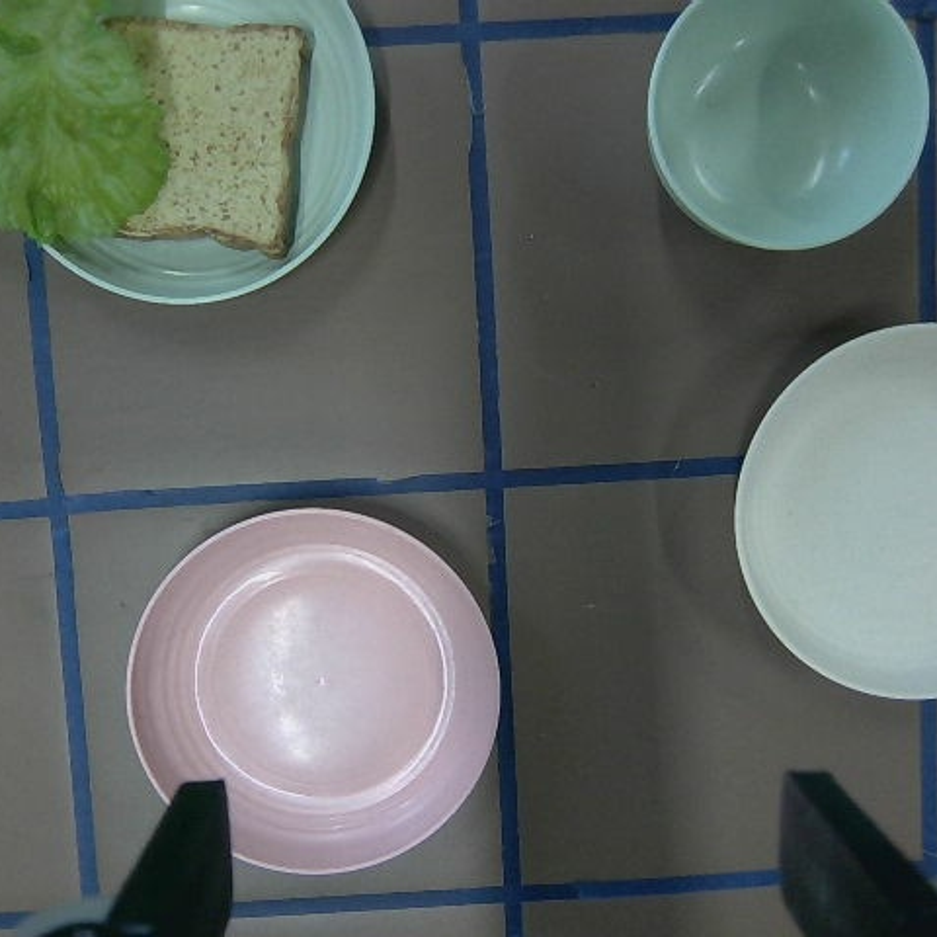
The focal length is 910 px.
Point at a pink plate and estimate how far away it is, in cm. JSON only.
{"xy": [311, 688], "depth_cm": 52.7}
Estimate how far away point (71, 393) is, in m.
0.502
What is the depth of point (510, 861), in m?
0.547
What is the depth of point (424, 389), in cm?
50.4
